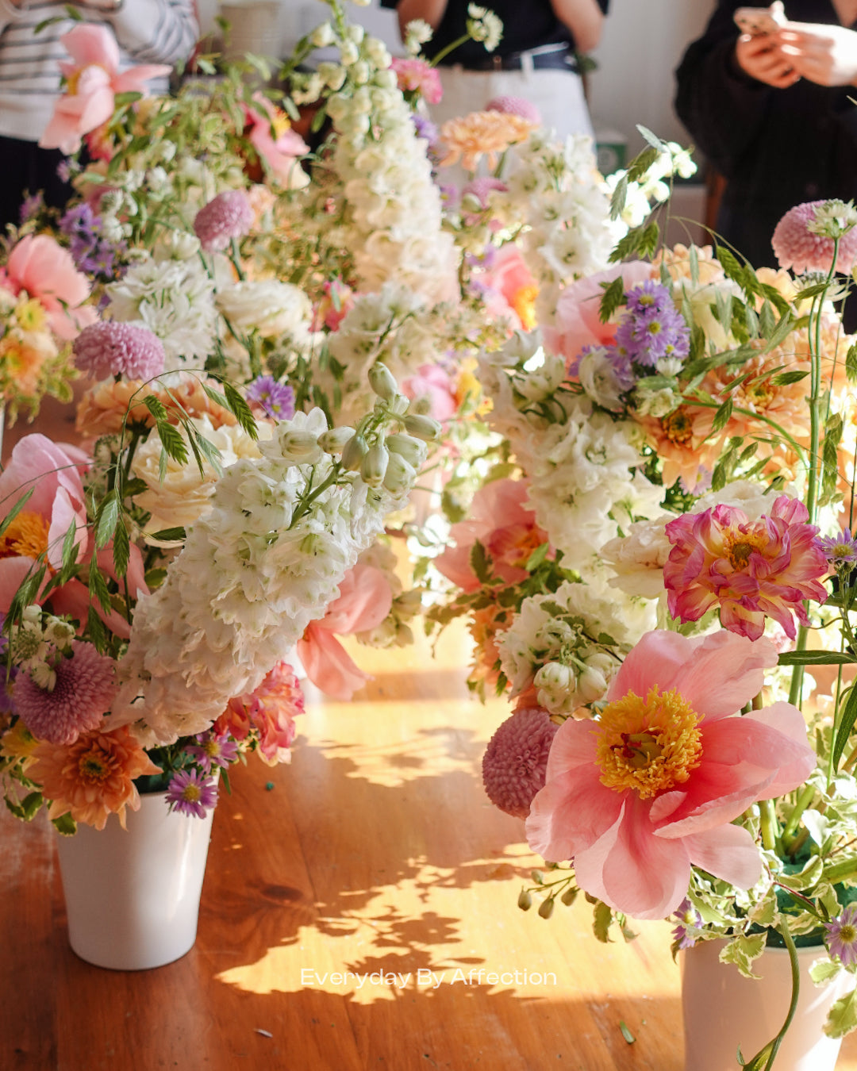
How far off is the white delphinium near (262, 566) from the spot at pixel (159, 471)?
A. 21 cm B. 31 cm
A. 21 cm
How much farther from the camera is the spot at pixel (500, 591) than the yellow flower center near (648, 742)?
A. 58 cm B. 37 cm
B. 37 cm
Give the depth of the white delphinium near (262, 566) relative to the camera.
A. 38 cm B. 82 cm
B. 82 cm
